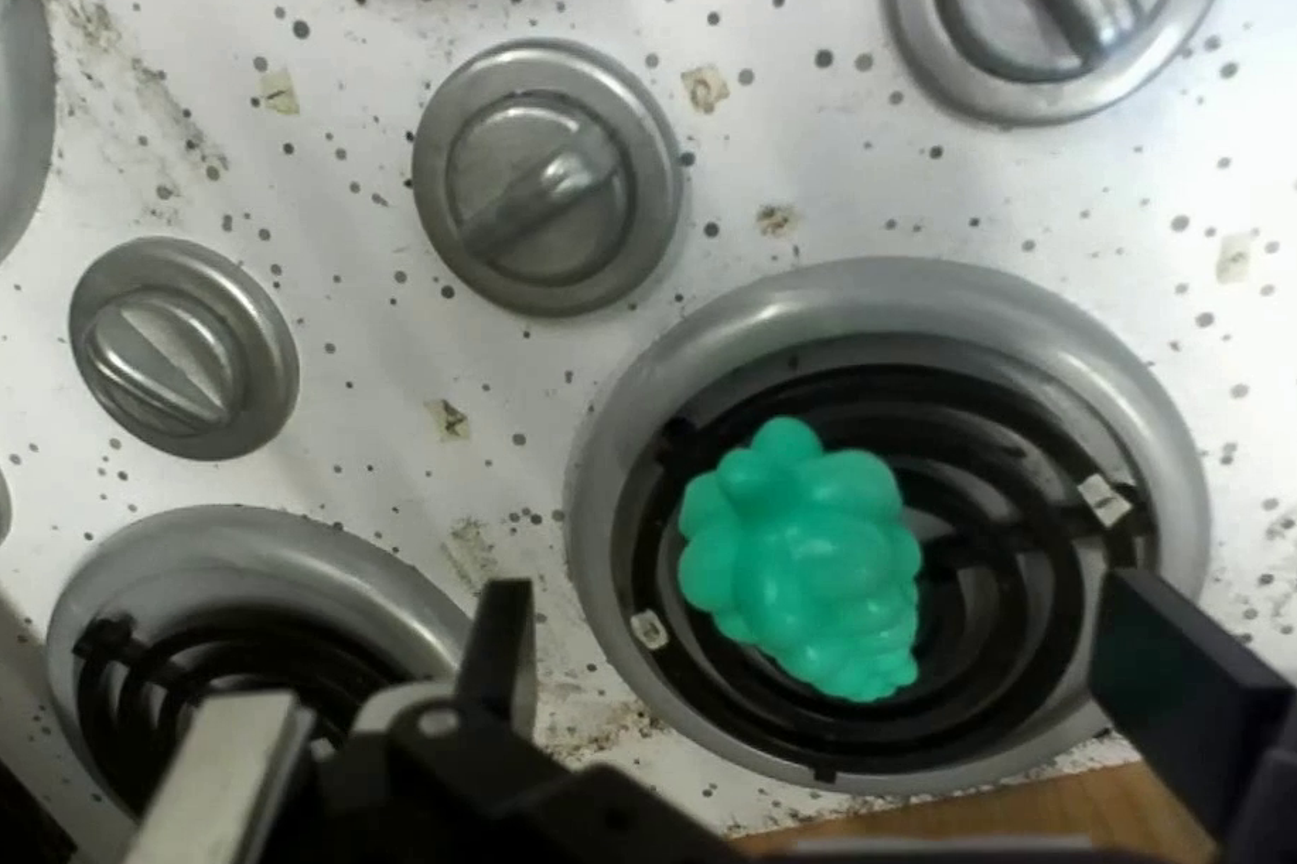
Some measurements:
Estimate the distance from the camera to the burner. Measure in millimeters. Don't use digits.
one hundred ninety-seven millimetres

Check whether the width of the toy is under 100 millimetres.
yep

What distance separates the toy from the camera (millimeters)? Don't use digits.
one hundred sixty-seven millimetres

